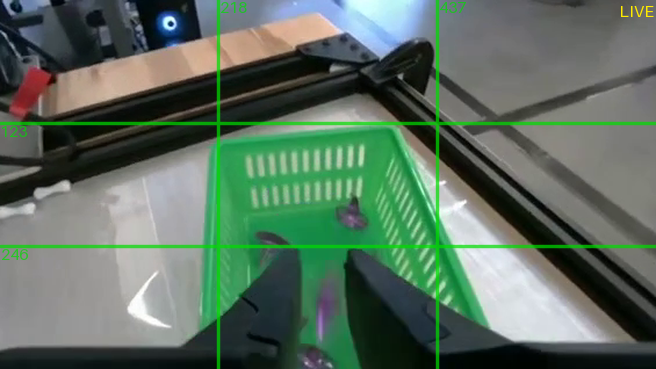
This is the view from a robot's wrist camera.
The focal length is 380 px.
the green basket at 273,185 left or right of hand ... Left
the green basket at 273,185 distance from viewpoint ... 24.1 centimetres
